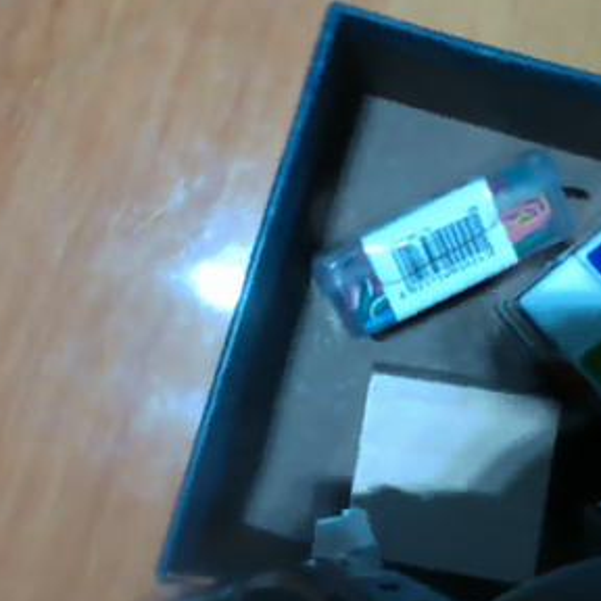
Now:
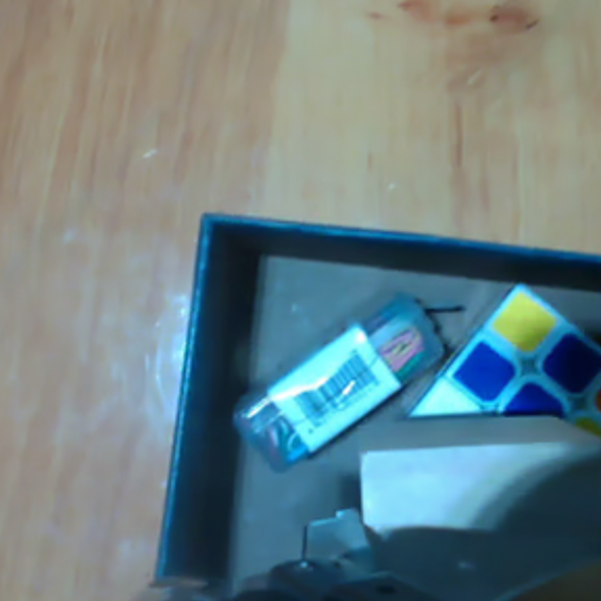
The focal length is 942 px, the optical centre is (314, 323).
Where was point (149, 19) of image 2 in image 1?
out of view
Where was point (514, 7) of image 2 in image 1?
out of view
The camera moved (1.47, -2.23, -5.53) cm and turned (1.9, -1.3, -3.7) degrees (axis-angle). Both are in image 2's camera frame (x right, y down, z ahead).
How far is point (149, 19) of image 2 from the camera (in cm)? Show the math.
In image 1: out of view, so can't triangulate
Depth ~ 35.8 cm
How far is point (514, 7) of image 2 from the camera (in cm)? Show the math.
In image 1: out of view, so can't triangulate
Depth ~ 35.1 cm
